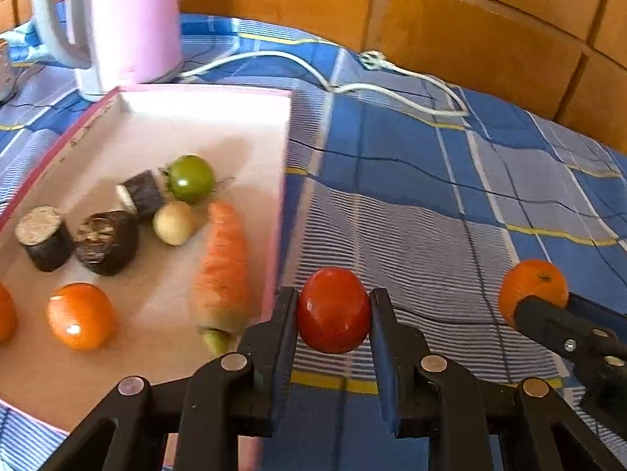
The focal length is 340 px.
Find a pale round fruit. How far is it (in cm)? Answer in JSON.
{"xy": [172, 223], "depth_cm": 18.1}
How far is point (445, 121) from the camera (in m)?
0.379
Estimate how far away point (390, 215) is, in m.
0.254
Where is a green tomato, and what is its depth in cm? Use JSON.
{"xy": [191, 175], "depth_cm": 20.6}
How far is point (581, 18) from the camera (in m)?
0.400
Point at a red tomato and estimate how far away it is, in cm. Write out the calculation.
Pixel: (332, 305)
Endpoints: (333, 267), (333, 353)
Span in pixels = 353 − 267 = 86 px
Physical span ≈ 3.0 cm
Distance = focal length × physical span / span in pixels = 340 × 3.0 / 86 = 11.9 cm
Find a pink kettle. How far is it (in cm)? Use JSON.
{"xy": [123, 22], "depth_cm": 26.6}
